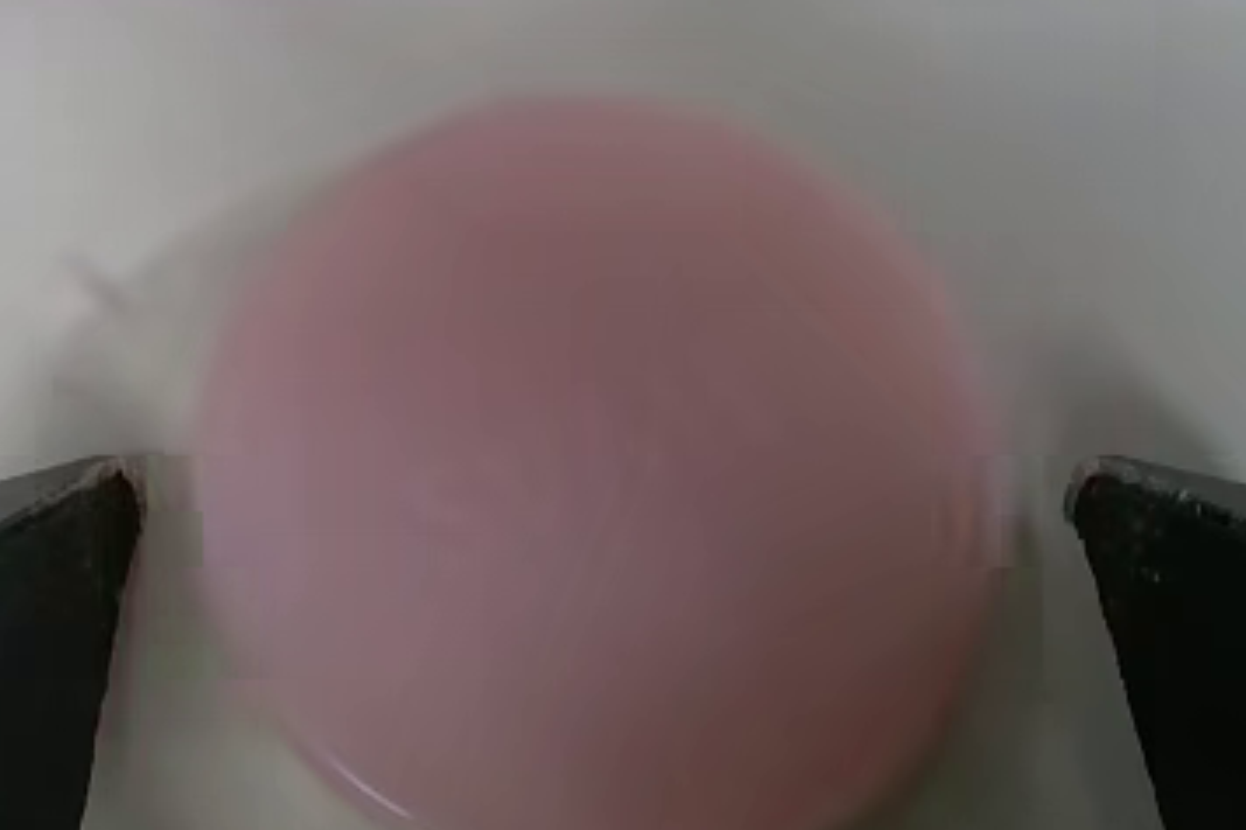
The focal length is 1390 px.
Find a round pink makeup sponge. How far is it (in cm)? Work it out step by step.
Pixel: (596, 467)
Edges: (201, 497), (995, 497)
Size in the image = 995 − 201 = 794 px
True size ≈ 5.0 cm
Distance from the camera = focal length × true size / size in the image = 1390 × 5.0 / 794 = 8.8 cm
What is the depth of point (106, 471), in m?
0.10
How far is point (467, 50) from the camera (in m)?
0.12
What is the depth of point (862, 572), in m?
0.09
